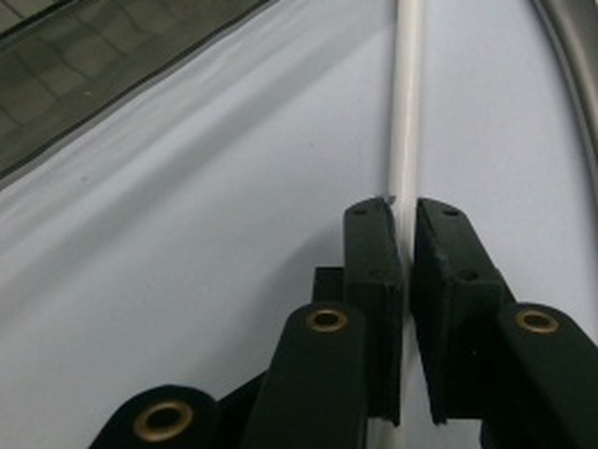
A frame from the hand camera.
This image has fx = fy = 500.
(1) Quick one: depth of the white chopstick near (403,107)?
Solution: Depth: 0.133 m.
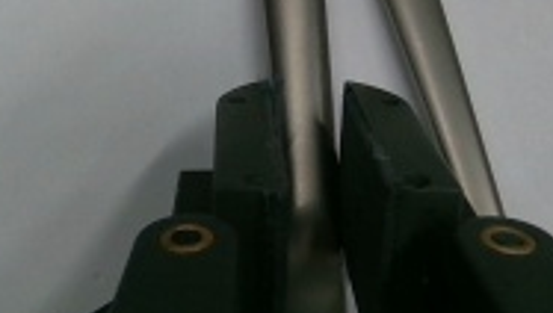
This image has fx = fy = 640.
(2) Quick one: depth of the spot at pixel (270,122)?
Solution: Depth: 0.091 m.
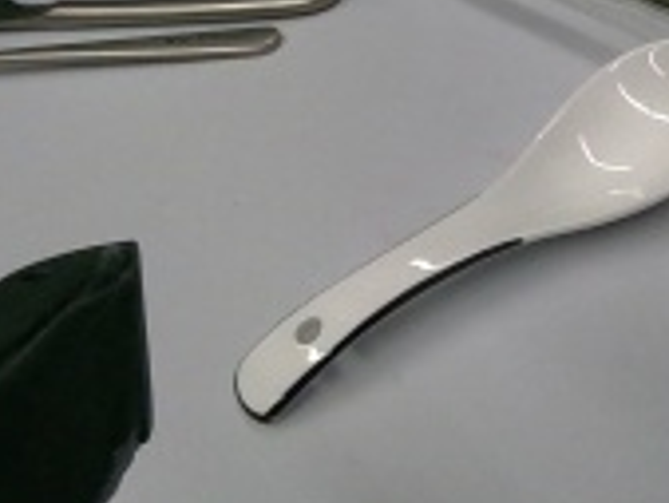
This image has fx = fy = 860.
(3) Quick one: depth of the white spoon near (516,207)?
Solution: Depth: 0.196 m.
